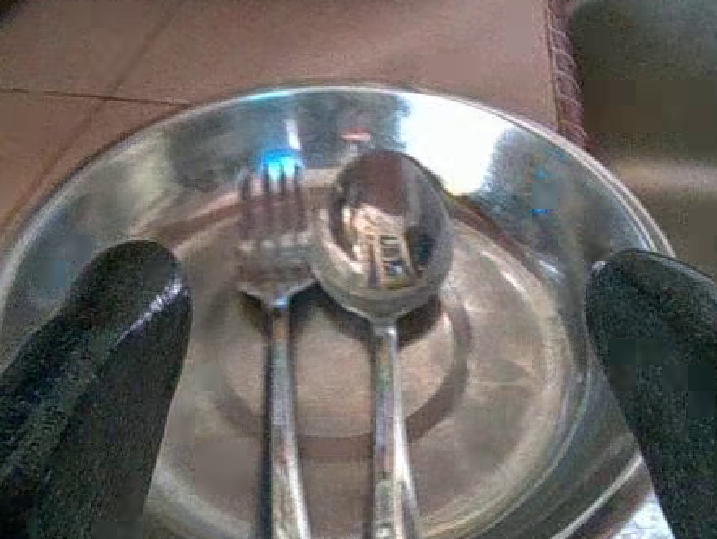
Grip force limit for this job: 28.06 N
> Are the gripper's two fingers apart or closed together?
Apart
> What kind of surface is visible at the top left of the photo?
A brownish-pink tiled surface
> If I'm looking through this camera, how far away is the point at column 472, row 332? Tell me briefly.
That's 179 mm.
> From the point at column 81, row 343, how far is the spoon at column 383, row 237? Tell me briefly.
Around 108 mm.
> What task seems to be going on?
The gripper seems to be handling cutlery on a shiny metal dish.
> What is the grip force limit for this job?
The grip force limit is 28.06 N.
> Where along the depth axis is the fork at column 271, row 312, counting from the camera? Tell me briefly.
The fork at column 271, row 312 sits about 177 mm away.
